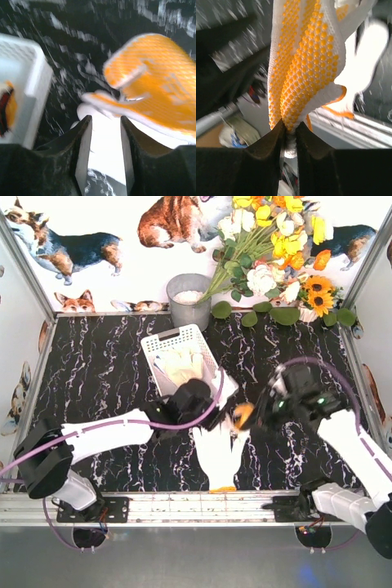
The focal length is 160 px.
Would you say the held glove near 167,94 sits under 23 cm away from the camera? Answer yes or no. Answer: Yes
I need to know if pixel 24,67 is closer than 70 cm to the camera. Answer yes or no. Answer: Yes
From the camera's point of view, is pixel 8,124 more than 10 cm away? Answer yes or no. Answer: Yes
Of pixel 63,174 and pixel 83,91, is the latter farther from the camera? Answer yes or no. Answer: Yes
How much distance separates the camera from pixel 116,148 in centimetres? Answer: 25.3 cm
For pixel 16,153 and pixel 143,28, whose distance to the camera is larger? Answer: Pixel 143,28
